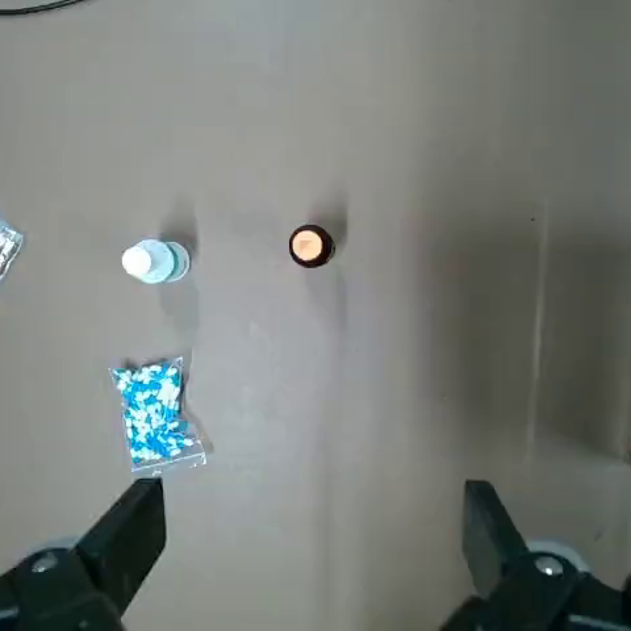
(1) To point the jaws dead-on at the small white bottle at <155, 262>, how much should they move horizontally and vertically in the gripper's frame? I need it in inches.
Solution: 7.5in to the left; 2.6in up
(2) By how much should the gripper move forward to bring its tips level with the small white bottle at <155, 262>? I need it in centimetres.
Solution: About 37.0cm
